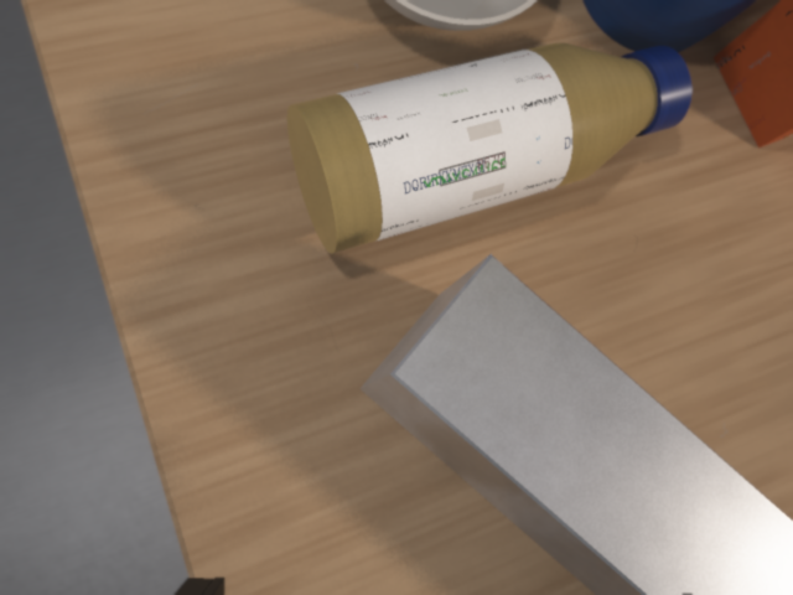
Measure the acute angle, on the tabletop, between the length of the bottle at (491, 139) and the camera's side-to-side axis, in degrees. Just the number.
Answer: 20
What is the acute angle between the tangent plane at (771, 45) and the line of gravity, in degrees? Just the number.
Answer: 0
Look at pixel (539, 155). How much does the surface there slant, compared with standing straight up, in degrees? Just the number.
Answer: 45
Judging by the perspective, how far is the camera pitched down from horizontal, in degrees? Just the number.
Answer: 74
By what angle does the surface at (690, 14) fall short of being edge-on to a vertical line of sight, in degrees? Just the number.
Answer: 3
